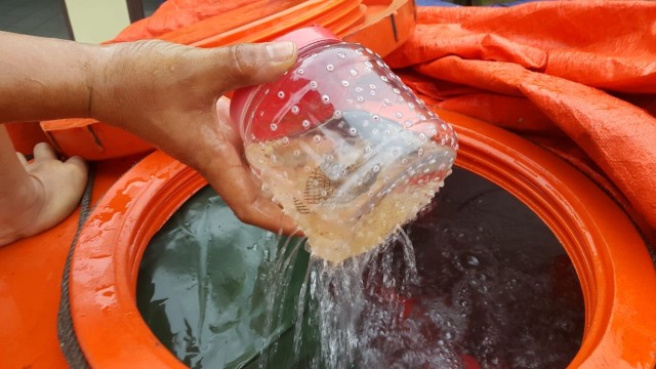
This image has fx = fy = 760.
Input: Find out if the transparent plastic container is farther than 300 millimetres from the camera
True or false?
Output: true
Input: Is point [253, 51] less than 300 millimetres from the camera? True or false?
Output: false
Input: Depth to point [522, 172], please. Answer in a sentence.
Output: The camera is 658 millimetres from point [522, 172].
